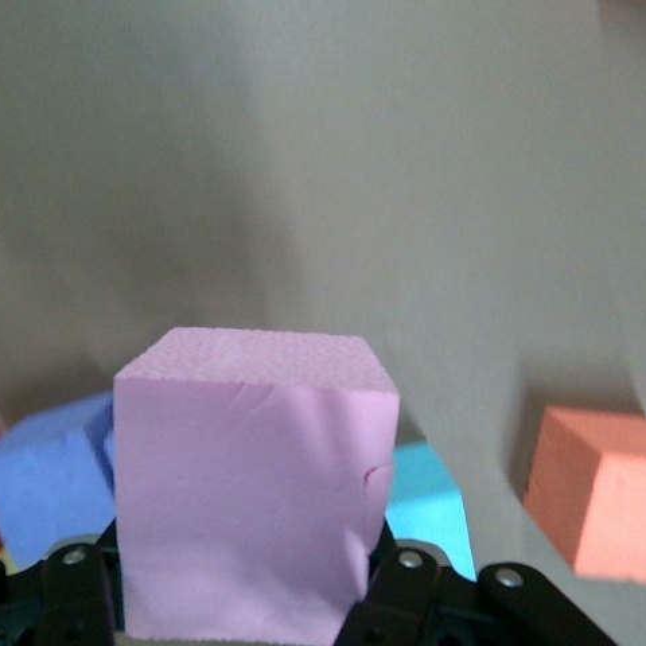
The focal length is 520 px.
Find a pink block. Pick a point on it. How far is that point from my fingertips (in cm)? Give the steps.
Where the fingertips would meet: at (256, 525), depth ≈ 16.4 cm
Pink block: at (256, 436), depth ≈ 11.1 cm
Ahead = object depth − fingertip depth = 11.1 − 16.4 = -5.3 cm
Right of the fingertips ≈ 0.3 cm
Down from the fingertips ≈ -3.9 cm
Distance = √(ahead² + right² + down²) = √((-5.3)² + 0.3² + (-3.9)²) = 6.6 cm
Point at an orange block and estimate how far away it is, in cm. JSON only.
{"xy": [622, 491], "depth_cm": 23.6}
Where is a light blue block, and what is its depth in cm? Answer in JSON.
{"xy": [41, 481], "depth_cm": 24.0}
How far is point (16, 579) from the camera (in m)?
0.112
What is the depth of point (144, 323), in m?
0.285
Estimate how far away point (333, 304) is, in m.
0.281
